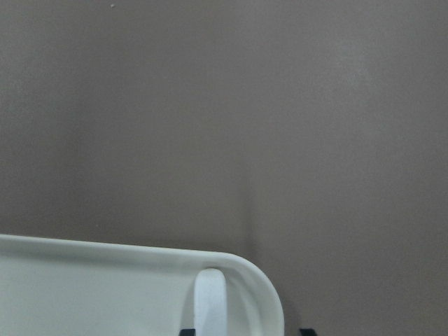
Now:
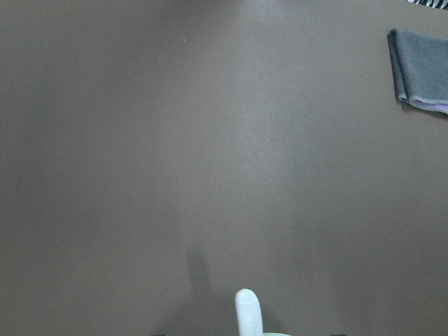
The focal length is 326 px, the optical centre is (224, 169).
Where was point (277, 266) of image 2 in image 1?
out of view
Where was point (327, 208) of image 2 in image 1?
out of view
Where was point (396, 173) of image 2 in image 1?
out of view
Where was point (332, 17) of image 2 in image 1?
out of view
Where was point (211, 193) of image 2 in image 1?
out of view
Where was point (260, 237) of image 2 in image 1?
out of view
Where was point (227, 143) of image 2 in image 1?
out of view
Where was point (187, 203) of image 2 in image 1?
out of view
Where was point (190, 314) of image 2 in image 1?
out of view
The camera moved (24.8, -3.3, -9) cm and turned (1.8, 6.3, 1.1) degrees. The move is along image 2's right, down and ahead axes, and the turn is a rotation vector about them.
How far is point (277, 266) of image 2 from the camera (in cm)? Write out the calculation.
Same point in image 1: out of view, so can't triangulate
Estimated depth: about 33.3 cm
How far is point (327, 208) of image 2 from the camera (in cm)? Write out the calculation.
Same point in image 1: out of view, so can't triangulate
Estimated depth: about 36.5 cm
